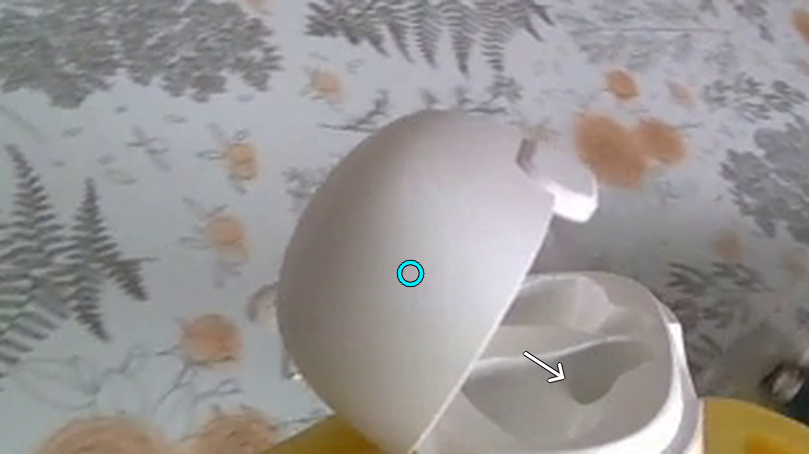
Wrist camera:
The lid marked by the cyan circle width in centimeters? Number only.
1.6
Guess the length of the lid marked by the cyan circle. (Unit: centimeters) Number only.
2.4
